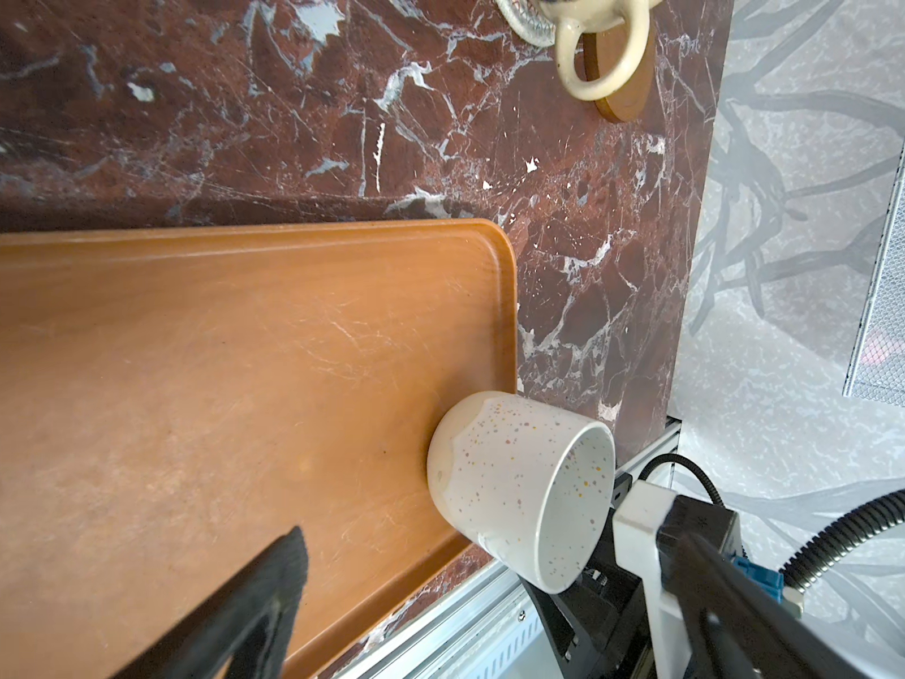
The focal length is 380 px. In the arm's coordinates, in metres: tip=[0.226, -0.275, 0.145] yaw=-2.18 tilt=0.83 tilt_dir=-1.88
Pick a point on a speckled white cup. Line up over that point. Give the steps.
Speckled white cup: at (505, 465)
Where the gripper would land: (281, 402)
Gap right in the picture: about 0.083 m
Gap up in the picture: about -0.040 m
Picture right, in the arm's axes = (cos(yaw), sin(yaw)) = (cos(-2.18), sin(-2.18)) = (-0.572, -0.820)
Picture up, in the arm's axes = (-sin(yaw), cos(yaw)) = (0.820, -0.572)
Move = gap right * picture right + gap up * picture up = 0.083 * (-0.572, -0.820) + (-0.040) * (0.820, -0.572) = (-0.080, -0.045) m
Target = tip + move = (0.226, -0.275) + (-0.080, -0.045) = (0.146, -0.320) m
Length of the move = sqrt((-0.080)^2 + (-0.045)^2) = 0.092 m
Already lined up (within 0.02 m)? 0.092 >= 0.02, so no
